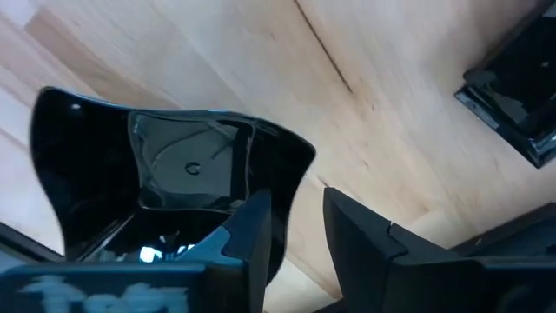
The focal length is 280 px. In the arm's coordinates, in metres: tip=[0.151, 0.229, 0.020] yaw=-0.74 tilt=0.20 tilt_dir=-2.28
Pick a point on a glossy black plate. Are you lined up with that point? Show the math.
Glossy black plate: at (165, 186)
Spot straight below the gripper: (298, 163)
Gap right in the picture ~ -0.056 m
Gap up in the picture ~ 0.000 m
Picture right, in the arm's axes = (cos(yaw), sin(yaw)) = (cos(-0.74), sin(-0.74)) = (0.738, -0.674)
Picture up, in the arm's axes = (-sin(yaw), cos(yaw)) = (0.674, 0.738)
Move = gap right * picture right + gap up * picture up = -0.056 * (0.738, -0.674) + 0.000 * (0.674, 0.738) = (-0.041, 0.038) m
Target = tip + move = (0.151, 0.229) + (-0.041, 0.038) = (0.110, 0.267) m
Distance to move = sqrt((-0.041)**2 + 0.038**2) = 0.056 m
Lined up (within 0.02 m)? 0.056 >= 0.02, so no
